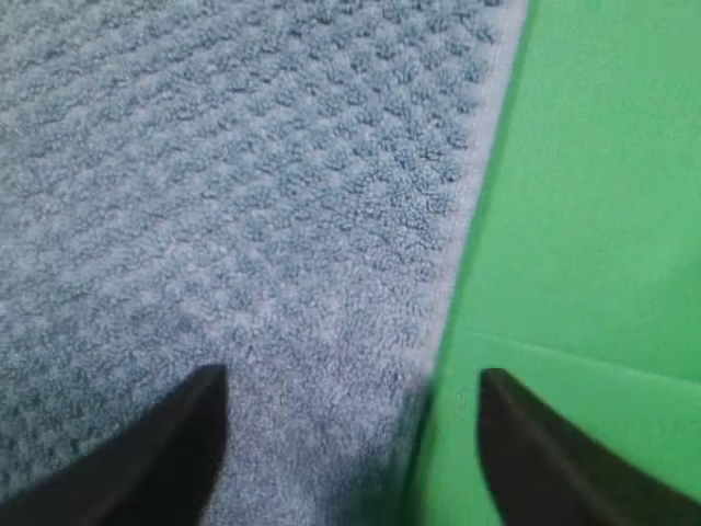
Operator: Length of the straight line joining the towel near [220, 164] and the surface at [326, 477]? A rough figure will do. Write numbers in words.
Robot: eight centimetres
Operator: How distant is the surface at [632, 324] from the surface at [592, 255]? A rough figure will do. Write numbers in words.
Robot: two centimetres
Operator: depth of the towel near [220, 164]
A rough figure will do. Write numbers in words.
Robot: fifteen centimetres
